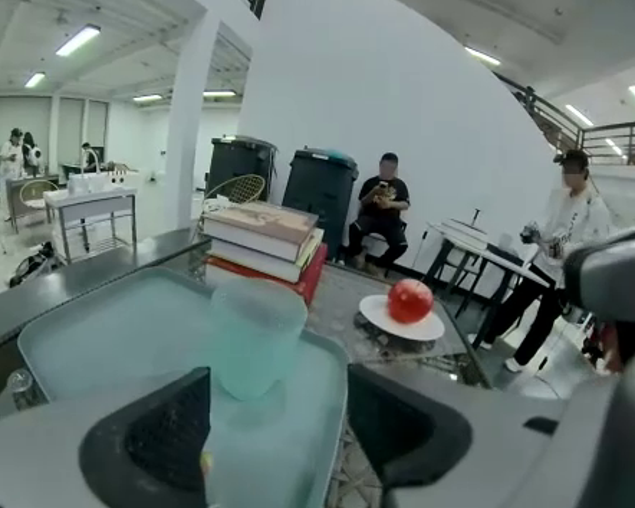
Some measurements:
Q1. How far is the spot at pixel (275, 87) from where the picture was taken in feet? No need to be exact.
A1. approx. 8 feet

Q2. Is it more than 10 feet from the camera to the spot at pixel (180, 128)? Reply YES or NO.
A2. NO

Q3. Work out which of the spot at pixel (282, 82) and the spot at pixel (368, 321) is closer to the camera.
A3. the spot at pixel (368, 321)

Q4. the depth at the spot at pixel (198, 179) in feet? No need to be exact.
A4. approx. 17 feet

